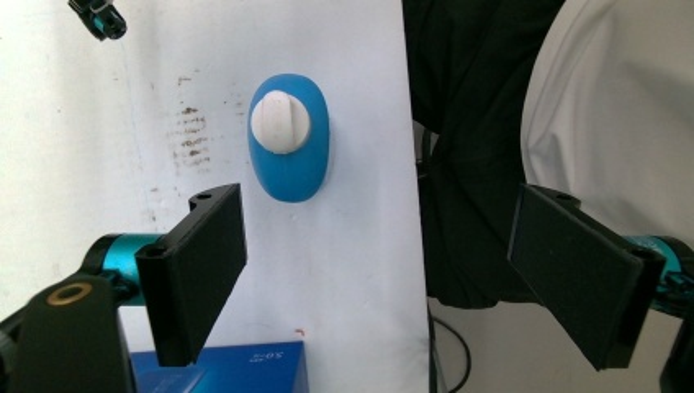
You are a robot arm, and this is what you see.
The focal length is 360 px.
For my lab report, what is the width of the white cap, in metres? A rough figure will do. Answer in JSON. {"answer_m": 0.03}
the depth at the white cap, in metres? A rough figure will do. Answer in JSON. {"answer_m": 0.19}
